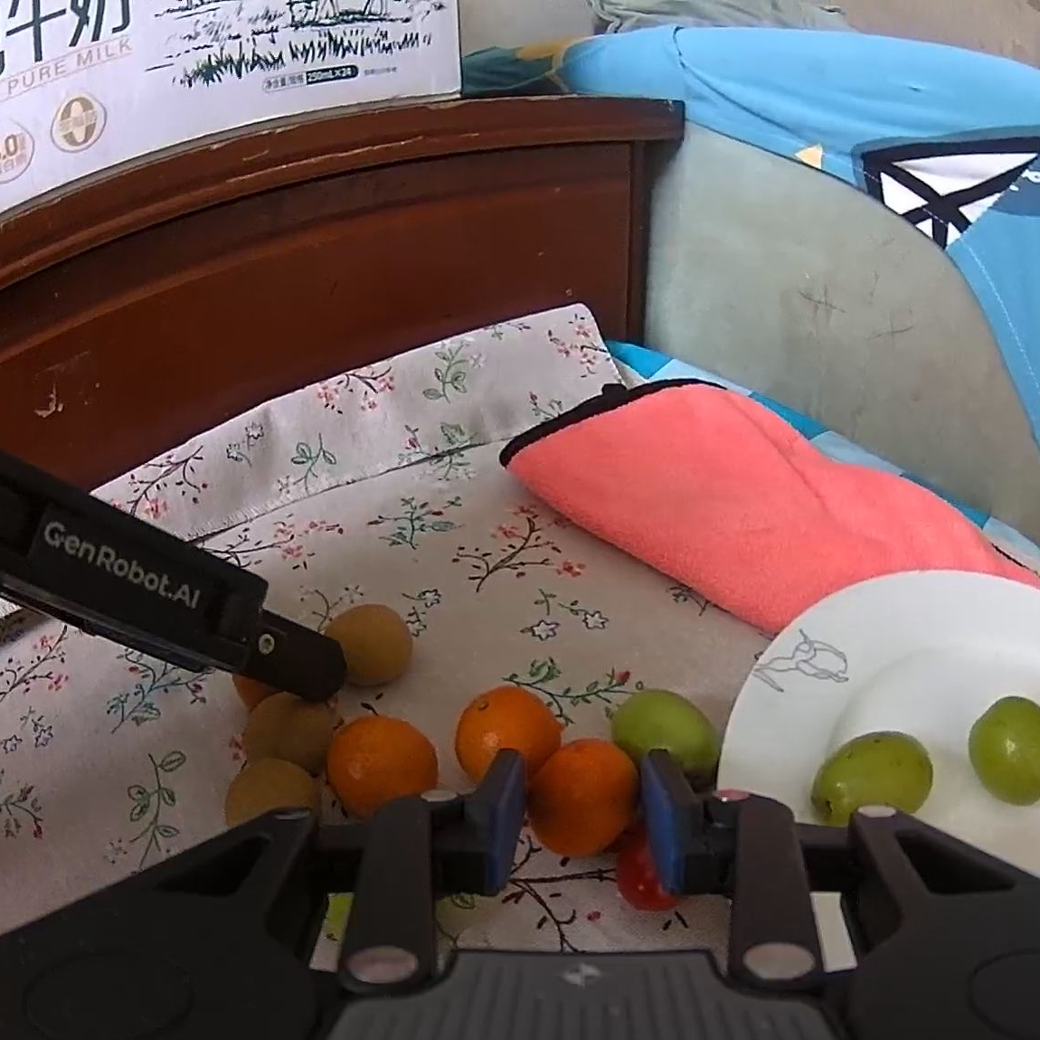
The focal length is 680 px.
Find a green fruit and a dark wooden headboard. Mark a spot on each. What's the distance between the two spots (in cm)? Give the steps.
Green fruit: at (666, 728), depth ≈ 18.3 cm
Dark wooden headboard: at (272, 270), depth ≈ 28.5 cm
Gap in the image plane ≈ 27.1 cm
Depth gap = 28.5 - 18.3 = 10.2 cm
Total distance = √(gap in the image plane² + depth gap²) = √(27.1² + 10.2²) = 29.0 cm
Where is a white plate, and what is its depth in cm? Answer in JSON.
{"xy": [995, 633], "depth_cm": 21.8}
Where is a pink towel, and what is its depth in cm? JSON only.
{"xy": [725, 505], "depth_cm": 25.9}
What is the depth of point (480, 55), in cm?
50.1
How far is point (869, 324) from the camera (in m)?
0.328
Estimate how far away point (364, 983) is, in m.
0.053
